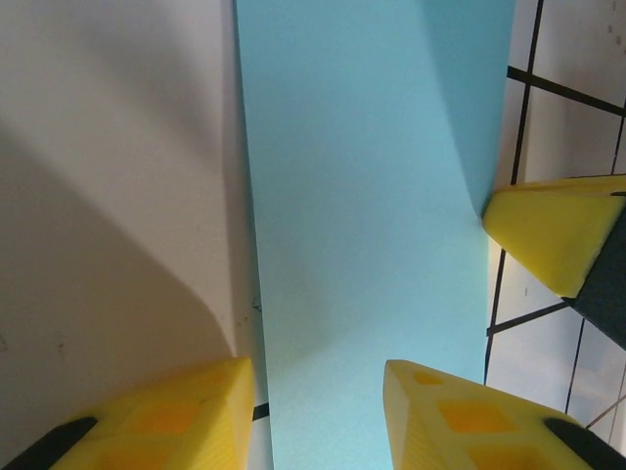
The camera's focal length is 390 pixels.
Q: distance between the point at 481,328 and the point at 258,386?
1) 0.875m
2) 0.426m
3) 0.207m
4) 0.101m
4
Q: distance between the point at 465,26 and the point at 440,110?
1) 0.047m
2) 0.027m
2
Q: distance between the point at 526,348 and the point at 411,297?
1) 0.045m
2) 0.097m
2
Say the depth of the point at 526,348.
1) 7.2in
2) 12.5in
1
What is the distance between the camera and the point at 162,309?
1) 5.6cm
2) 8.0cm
2
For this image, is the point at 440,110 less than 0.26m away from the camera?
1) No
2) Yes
2
